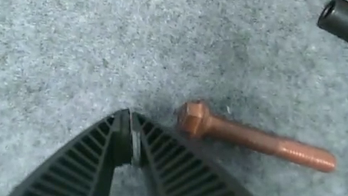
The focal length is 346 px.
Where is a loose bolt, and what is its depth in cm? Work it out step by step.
Location: (253, 138)
Edges: (178, 112), (330, 171)
Apparent size = sqrt((330 - 178)^2 + (171 - 112)^2) = 163 px
Physical size: about 7.4 cm
Distance = focal length * physical size / apparent size = 346 * 7.4 / 163 = 15.7 cm
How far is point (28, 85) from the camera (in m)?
0.164
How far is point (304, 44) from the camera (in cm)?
18.9
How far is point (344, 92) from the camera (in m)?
0.182
